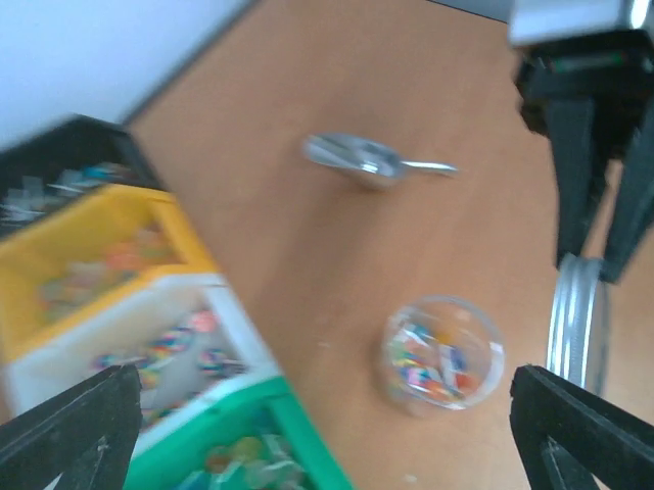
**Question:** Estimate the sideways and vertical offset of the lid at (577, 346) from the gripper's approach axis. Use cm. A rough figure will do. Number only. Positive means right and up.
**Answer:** 10, -3

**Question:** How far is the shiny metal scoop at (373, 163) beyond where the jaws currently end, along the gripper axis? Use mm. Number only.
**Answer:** 368

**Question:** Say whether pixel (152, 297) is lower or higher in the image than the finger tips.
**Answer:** higher

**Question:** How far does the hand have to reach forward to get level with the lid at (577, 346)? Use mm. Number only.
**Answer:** 50

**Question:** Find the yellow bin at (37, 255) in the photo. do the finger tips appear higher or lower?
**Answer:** lower

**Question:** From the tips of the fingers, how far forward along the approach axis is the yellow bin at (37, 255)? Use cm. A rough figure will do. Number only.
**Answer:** 29

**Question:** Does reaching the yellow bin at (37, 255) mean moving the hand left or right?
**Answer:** left

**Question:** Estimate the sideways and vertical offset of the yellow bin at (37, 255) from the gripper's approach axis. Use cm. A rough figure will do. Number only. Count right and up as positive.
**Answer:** -29, -10

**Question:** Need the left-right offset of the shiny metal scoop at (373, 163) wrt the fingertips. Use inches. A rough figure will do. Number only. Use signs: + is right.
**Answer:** 2

